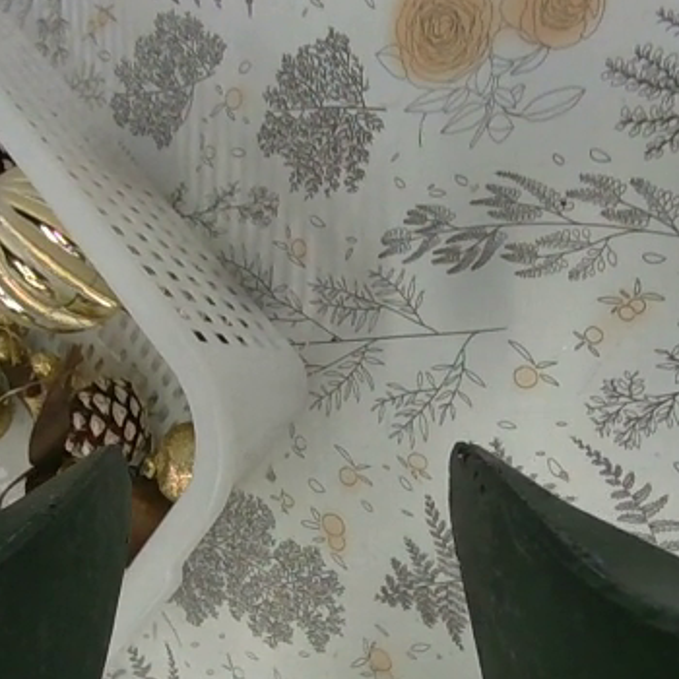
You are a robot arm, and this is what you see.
If a hook dragged the pine cone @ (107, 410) horizontally until it reached the nearer side edge of the picture, would it move left or right?
Left
Should a stitched panorama frame go on the right or left edge to reveal more space on the side of the gripper opposite the pine cone?
Right
